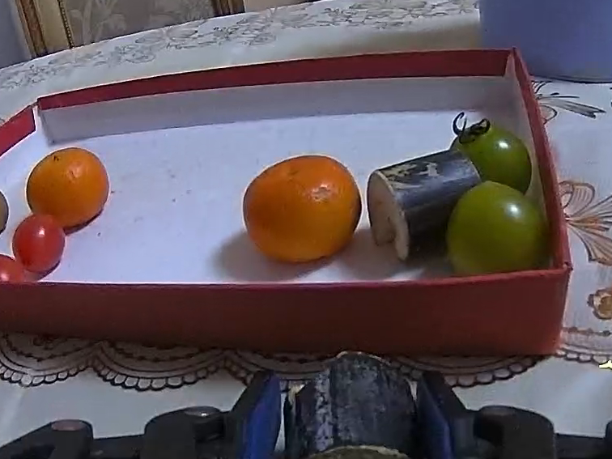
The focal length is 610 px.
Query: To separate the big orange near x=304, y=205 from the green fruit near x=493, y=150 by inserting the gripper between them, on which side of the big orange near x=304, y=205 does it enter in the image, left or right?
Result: Right
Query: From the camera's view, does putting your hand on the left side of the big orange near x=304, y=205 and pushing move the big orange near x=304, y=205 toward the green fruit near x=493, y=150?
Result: Yes
